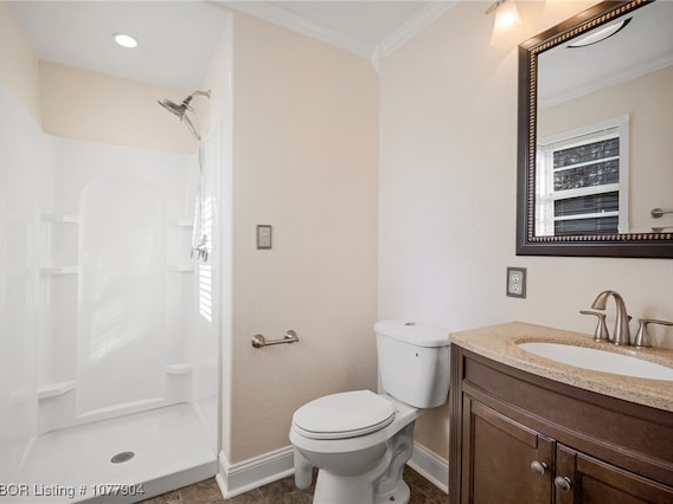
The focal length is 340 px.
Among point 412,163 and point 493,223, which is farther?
point 412,163

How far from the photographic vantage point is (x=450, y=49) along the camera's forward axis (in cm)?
174

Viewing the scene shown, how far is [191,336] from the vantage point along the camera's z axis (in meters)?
2.61

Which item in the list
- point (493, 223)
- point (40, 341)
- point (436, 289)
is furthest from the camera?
point (40, 341)

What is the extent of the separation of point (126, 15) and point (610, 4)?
2.19 metres

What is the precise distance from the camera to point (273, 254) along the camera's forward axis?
1855mm

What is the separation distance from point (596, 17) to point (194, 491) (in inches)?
105

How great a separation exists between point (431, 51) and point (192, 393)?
2811 millimetres

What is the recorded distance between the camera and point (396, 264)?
2.09 meters

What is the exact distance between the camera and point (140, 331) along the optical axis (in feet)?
8.29

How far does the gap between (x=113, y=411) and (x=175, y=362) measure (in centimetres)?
48

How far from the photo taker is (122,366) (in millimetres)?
2466

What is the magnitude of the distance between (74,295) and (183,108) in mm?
1452

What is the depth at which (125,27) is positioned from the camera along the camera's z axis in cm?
191

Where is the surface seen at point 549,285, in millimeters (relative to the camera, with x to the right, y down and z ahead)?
(844, 134, 1355)

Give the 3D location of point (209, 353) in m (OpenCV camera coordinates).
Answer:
(-0.78, 0.62, 2.10)

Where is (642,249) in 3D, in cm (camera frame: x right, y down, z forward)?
(99, -1, 111)

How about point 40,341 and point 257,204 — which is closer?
point 257,204

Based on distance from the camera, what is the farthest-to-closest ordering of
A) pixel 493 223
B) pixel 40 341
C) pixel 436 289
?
1. pixel 40 341
2. pixel 436 289
3. pixel 493 223

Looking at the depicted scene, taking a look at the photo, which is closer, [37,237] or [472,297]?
[472,297]

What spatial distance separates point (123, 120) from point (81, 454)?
2.18 m

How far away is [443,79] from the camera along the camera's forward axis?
178 centimetres

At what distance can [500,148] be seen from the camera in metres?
1.52
